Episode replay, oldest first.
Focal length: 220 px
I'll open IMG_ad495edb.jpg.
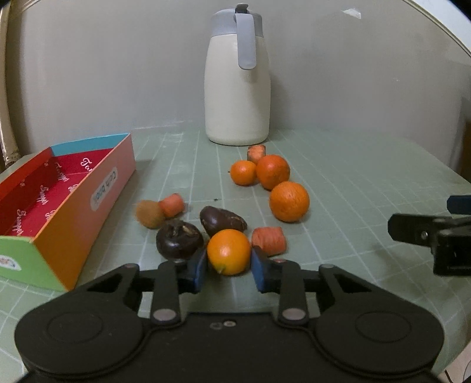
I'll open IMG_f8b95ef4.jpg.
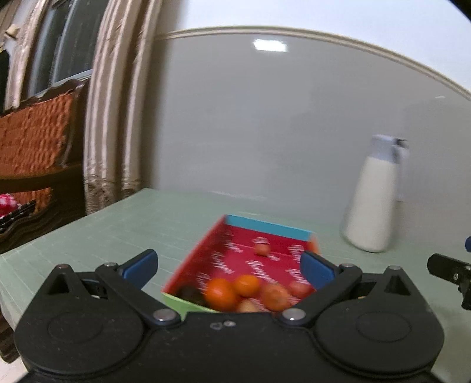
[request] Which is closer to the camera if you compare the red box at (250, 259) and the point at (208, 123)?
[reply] red box at (250, 259)
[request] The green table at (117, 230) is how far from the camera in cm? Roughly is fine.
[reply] 40
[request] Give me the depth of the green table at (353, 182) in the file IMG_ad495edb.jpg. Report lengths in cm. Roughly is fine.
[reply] 28
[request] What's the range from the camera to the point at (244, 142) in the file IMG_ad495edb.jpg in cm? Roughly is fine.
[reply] 40
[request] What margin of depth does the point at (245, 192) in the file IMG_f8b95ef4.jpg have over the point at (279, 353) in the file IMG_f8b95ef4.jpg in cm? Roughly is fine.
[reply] 60
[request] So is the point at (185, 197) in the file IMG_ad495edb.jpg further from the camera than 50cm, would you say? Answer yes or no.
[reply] No.
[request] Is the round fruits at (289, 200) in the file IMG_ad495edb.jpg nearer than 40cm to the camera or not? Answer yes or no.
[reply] Yes.
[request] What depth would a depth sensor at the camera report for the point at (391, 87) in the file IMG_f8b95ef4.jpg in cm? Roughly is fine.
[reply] 44
